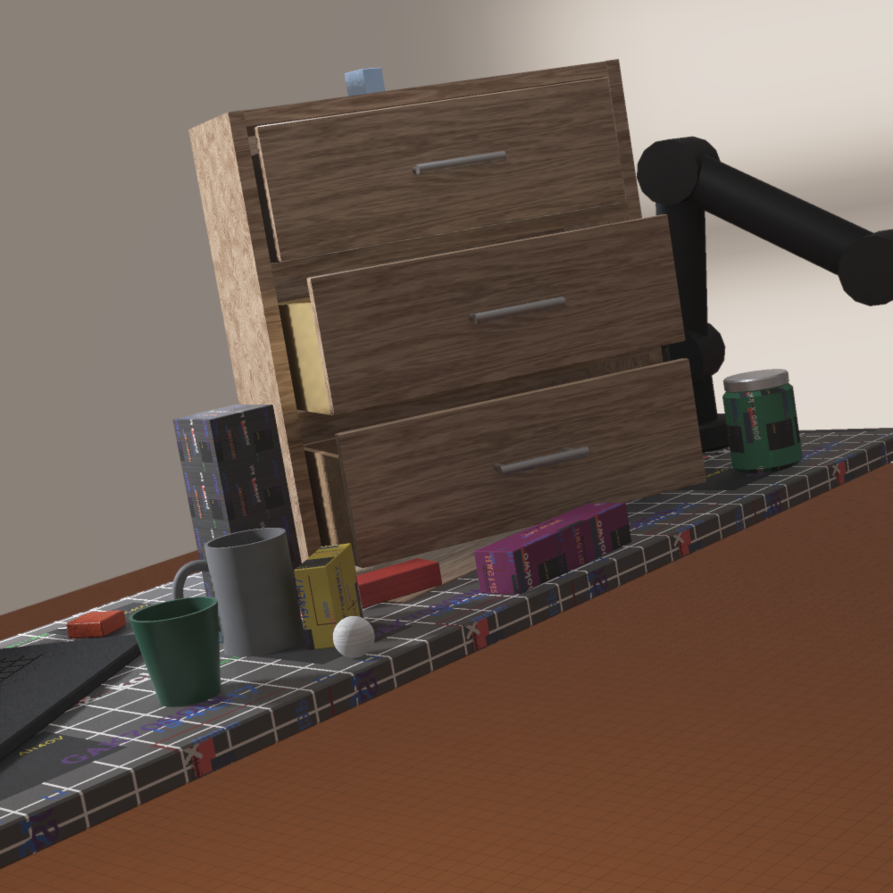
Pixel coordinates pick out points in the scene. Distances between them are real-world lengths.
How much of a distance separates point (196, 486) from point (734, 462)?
2.157 feet

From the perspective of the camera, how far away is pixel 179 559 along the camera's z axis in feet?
22.72

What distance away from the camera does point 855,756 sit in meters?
3.45

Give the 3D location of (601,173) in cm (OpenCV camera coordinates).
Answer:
(17.3, -30.4, 182.5)

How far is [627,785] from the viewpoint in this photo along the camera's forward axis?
11.501ft

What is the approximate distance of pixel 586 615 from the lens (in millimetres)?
4936

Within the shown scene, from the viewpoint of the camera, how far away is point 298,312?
167.7cm

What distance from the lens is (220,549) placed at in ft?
4.74

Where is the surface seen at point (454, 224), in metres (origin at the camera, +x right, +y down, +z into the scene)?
(0.008, -0.238, 1.761)

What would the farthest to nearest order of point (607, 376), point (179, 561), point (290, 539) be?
point (179, 561), point (607, 376), point (290, 539)

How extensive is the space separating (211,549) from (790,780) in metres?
2.22

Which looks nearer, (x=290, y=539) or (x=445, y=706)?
(x=290, y=539)

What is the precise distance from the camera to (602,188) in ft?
5.99

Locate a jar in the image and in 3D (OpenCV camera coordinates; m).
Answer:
(762,421), at (0.363, -0.029, 1.887)

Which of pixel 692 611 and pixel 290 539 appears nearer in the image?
pixel 290 539

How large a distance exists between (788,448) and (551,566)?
1.533ft

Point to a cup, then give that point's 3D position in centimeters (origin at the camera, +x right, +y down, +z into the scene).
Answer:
(180, 648), at (-21.4, 16.3, 131.9)

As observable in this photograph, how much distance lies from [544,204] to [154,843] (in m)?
2.29

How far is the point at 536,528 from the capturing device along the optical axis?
159.8 cm
